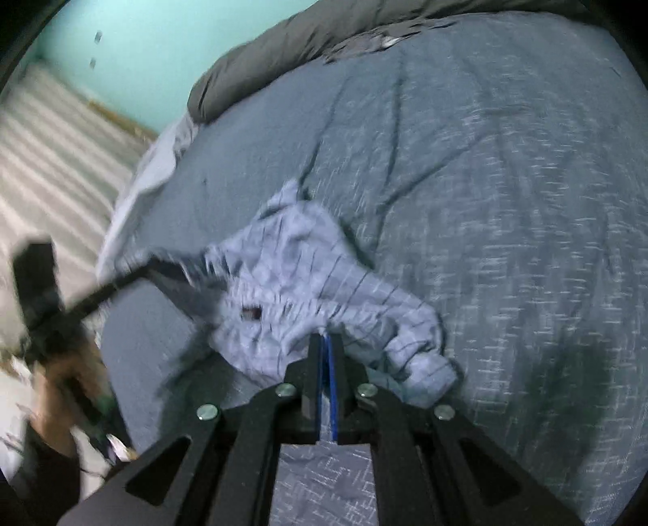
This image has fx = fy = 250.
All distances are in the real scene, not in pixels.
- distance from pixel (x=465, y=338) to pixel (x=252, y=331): 15.7 cm
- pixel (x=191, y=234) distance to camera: 41.8 cm
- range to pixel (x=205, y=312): 22.8 cm
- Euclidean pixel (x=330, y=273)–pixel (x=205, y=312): 13.9 cm
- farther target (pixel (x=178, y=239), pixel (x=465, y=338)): Pixel (x=178, y=239)
